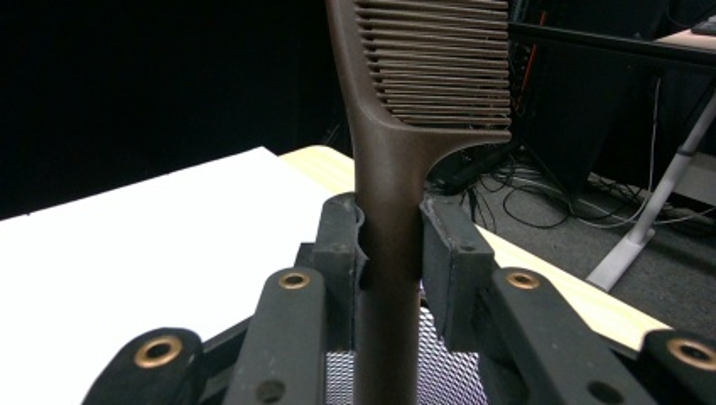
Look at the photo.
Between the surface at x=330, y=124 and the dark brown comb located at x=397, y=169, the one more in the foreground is the dark brown comb located at x=397, y=169.
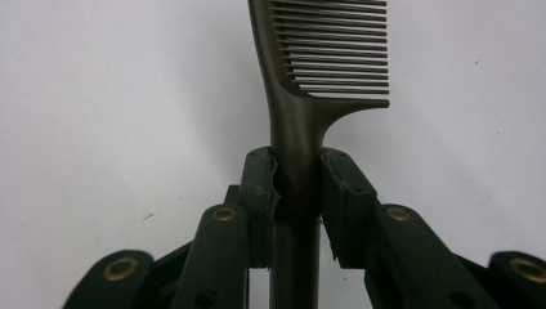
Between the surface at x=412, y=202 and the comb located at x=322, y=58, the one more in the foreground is the comb located at x=322, y=58.
